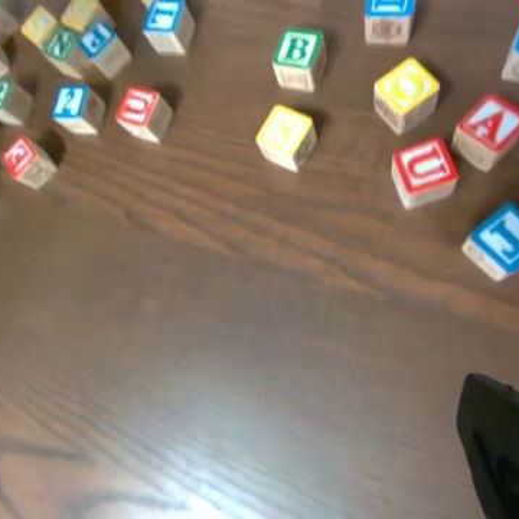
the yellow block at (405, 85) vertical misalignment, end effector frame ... 47 mm up
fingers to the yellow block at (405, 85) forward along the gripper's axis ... 247 mm
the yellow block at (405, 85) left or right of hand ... Right
